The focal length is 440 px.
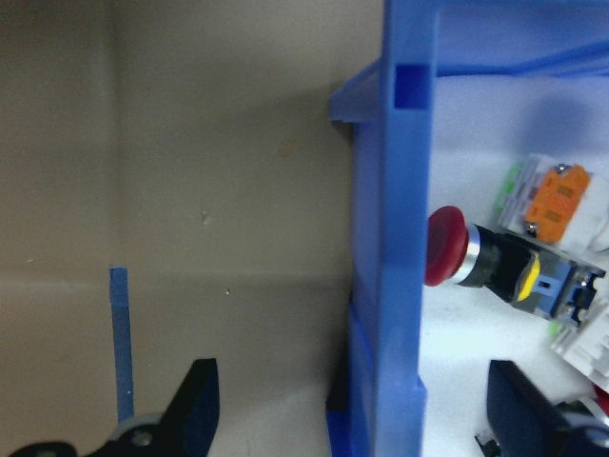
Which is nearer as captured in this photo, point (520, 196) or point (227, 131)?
point (520, 196)

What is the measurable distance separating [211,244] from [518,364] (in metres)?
0.18

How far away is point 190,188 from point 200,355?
0.319ft

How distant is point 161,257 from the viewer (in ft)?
0.80

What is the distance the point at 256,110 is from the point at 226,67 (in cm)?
2.6

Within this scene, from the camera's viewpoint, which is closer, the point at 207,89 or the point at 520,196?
the point at 520,196

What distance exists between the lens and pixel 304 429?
0.27 m

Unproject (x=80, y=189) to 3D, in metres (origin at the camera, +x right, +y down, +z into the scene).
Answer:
(-0.121, -0.021, 0.233)

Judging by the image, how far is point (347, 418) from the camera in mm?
255

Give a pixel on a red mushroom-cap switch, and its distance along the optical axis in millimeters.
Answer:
(476, 262), 195 millimeters

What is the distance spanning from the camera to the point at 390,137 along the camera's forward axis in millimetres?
102

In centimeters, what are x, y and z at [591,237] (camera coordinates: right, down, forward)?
(12.9, 0.4, 20.1)

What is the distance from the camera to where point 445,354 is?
245mm

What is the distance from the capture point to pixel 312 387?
262mm

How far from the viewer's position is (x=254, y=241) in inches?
9.61

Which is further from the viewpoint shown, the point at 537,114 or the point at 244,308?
the point at 244,308

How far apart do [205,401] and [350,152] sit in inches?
5.98

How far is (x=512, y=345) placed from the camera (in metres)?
0.24
